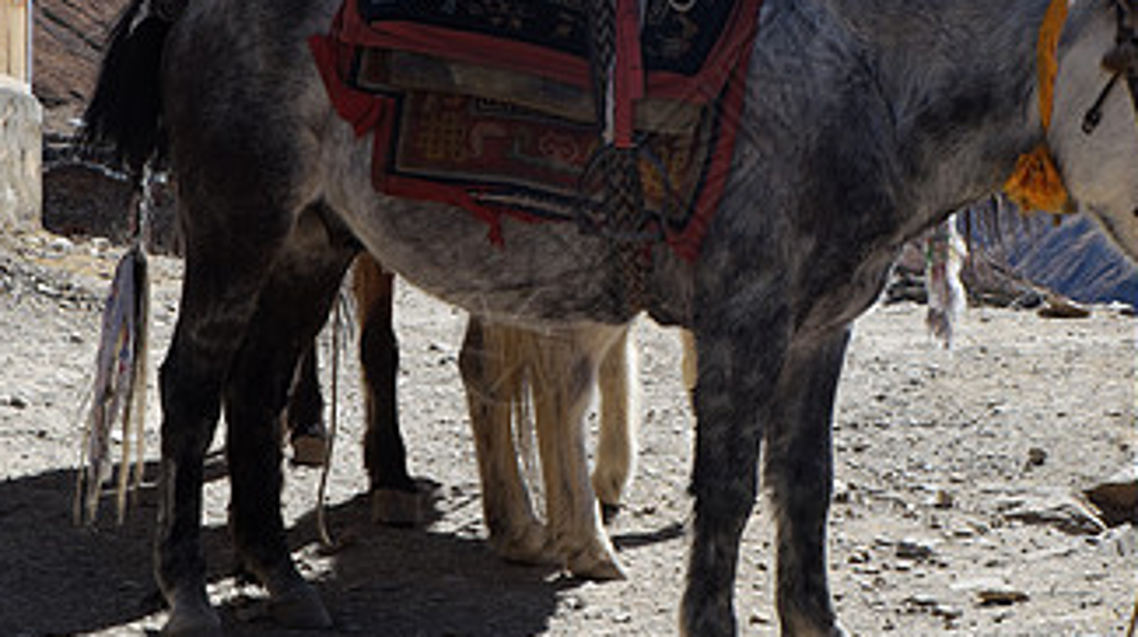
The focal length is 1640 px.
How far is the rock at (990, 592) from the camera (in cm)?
530.9
